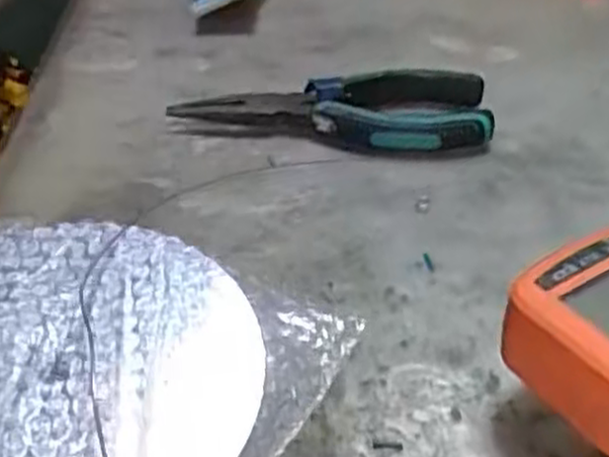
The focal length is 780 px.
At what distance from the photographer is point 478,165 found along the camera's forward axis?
14.94 inches

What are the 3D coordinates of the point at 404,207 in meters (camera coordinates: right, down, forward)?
(0.047, -0.010, 0.360)

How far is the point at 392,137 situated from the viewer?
15.15 inches

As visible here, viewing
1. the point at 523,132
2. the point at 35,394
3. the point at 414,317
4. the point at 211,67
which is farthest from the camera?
the point at 211,67

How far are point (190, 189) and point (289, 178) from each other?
0.046 m

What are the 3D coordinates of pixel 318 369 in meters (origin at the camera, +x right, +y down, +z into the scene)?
(0.004, 0.042, 0.230)

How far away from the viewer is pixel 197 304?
24.1 centimetres

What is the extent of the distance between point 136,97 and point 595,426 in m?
0.276

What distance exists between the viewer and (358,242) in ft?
1.120

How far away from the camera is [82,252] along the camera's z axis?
254mm

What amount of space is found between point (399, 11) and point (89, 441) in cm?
39.2

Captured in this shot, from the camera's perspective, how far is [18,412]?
0.698ft

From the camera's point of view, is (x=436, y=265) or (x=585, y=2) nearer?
(x=436, y=265)

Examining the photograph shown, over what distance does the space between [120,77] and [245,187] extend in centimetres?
12.6

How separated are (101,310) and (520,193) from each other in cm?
21.2

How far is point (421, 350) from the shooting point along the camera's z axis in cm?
29.3

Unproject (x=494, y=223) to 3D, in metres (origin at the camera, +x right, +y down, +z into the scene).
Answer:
(0.087, -0.002, 0.353)

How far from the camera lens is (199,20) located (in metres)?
0.471

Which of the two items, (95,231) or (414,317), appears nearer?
(95,231)

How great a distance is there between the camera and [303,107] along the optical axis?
0.393 meters

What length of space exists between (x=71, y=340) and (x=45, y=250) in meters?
0.039

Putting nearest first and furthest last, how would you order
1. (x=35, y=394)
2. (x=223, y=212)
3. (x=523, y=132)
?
(x=35, y=394) < (x=223, y=212) < (x=523, y=132)

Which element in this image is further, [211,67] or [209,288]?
[211,67]
